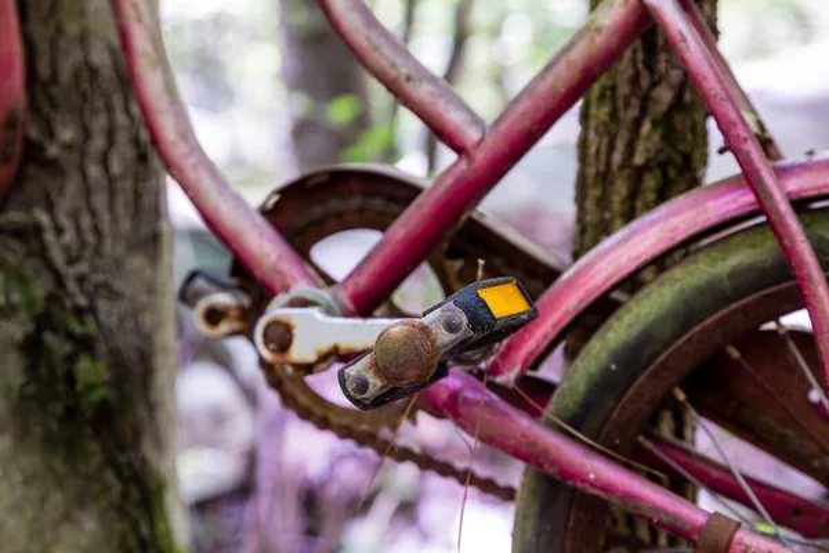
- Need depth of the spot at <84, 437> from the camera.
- 87.2 cm.
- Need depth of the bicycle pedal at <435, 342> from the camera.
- 56.0 cm.
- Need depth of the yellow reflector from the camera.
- 58.4 cm.
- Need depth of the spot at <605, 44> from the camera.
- 65.3 cm.
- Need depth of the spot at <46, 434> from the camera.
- 85.1 cm.
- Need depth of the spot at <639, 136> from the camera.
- 77.4 cm.
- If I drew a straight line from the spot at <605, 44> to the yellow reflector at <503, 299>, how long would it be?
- 15.7 cm.
